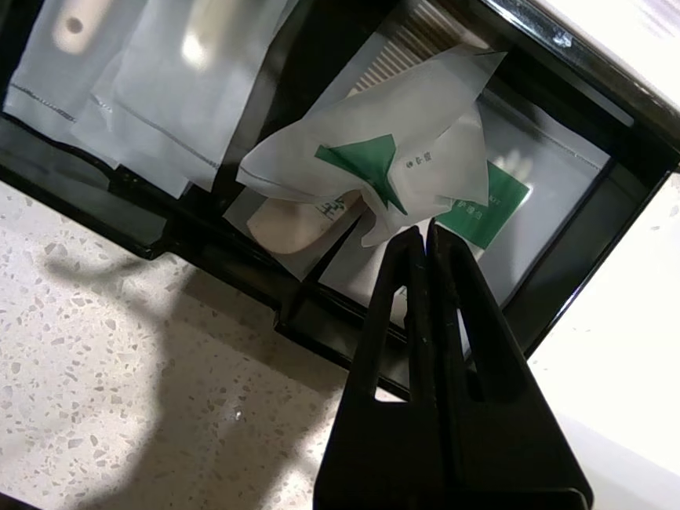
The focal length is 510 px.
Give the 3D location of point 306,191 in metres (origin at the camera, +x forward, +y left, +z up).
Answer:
(0.161, 0.010, 0.020)

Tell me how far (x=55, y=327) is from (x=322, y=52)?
0.162 meters

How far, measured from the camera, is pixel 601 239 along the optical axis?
166mm

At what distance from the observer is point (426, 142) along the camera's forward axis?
159 mm

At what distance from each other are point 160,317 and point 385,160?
128 mm

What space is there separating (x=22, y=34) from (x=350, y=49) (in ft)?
0.348

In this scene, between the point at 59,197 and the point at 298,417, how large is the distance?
0.454 feet

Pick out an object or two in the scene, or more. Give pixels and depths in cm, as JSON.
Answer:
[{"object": "crumpled white sachet", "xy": [383, 138], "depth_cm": 15.5}]

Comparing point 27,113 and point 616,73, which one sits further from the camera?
point 27,113

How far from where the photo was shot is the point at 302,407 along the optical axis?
23.6 cm

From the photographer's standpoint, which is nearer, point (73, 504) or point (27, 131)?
point (27, 131)

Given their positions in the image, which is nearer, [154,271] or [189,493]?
[154,271]

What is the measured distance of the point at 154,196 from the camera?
192 millimetres

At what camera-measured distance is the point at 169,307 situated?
0.738 feet

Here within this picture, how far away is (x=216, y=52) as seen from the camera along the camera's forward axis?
16.0cm

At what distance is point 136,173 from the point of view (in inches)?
7.41

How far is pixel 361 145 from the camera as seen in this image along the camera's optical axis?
15.5cm

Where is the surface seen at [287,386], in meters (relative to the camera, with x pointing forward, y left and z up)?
(0.233, 0.023, -0.060)
